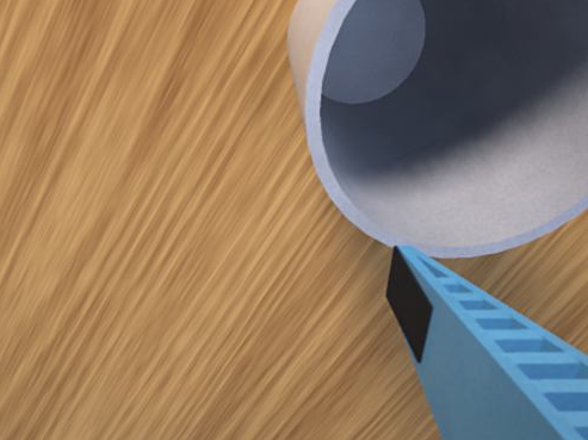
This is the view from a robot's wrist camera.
Lining up the fingers on pixel [87, 303] means moving them 2.0 in to the left and 3.2 in down.
Measured against pixel [579, 253] and the cup, the gripper tips sit closer to the cup.
The fingertips would come level with pixel [87, 303] after a forward move of 3.7 in.
The fingertips would come level with pixel [179, 289] after a forward move of 3.8 in.
